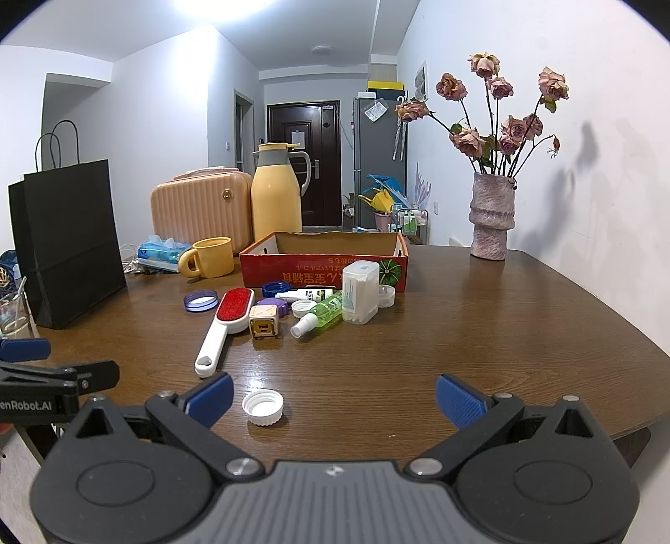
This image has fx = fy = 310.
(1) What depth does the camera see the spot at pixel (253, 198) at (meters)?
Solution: About 0.797m from the camera.
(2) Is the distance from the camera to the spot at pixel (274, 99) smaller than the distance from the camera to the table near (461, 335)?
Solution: Nope.
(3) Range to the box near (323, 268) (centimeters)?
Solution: Roughly 58.6cm from the viewpoint.
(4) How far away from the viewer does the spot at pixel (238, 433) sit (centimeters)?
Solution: Somewhere near 27.6cm.
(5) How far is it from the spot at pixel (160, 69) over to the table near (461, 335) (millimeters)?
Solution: Roughly 3704mm in a straight line.
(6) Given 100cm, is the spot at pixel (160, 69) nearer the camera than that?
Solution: Nope.
